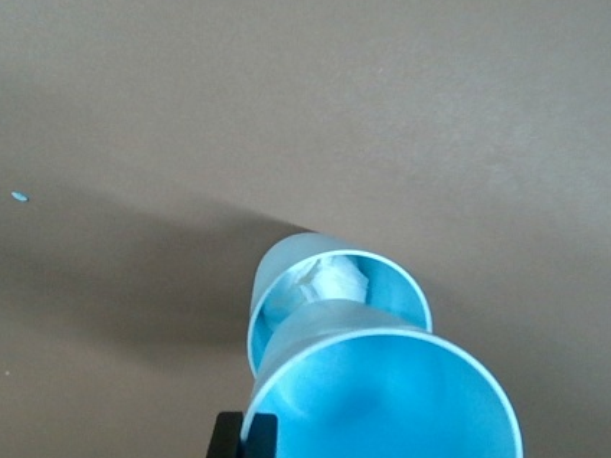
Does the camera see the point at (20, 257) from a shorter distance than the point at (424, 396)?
No

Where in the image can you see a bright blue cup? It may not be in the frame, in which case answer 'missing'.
(384, 431)

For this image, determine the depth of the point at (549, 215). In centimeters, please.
About 31.9cm

